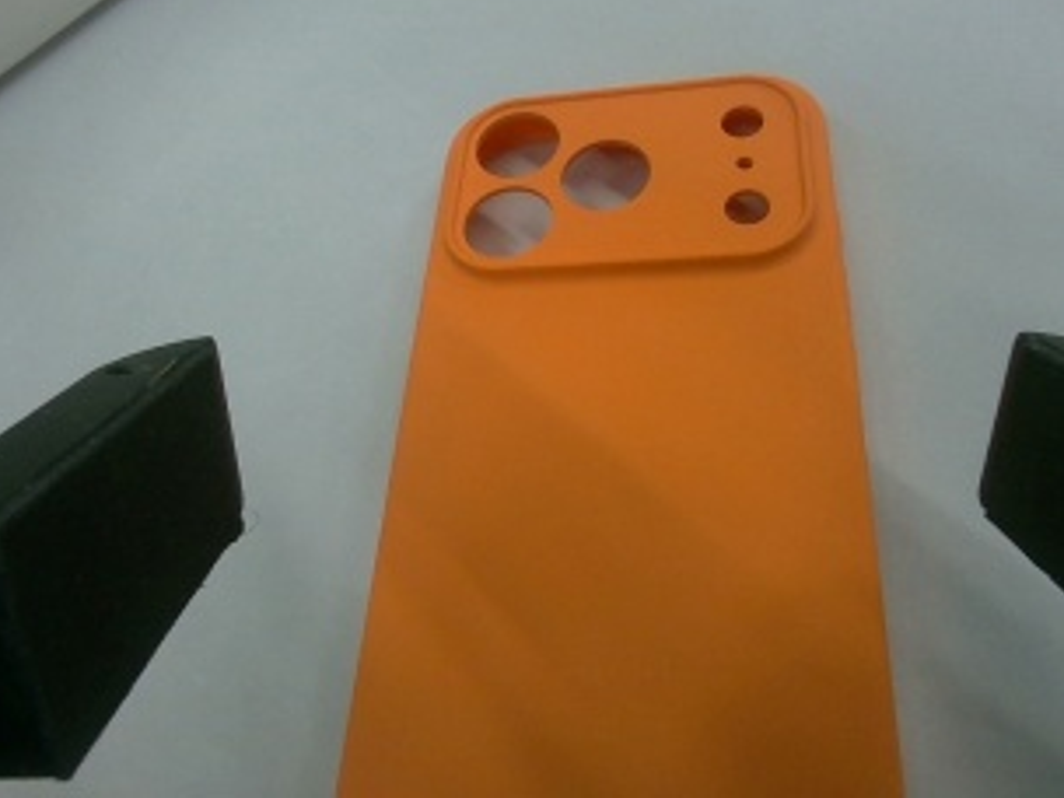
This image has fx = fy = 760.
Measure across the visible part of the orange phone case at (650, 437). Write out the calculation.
Physical span ≈ 7.3 cm
Opposite edges: (400, 437), (862, 437)
Apparent span = 862 − 400 = 462 px
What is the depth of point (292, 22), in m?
0.21
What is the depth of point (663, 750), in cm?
9.9
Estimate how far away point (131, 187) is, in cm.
19.0
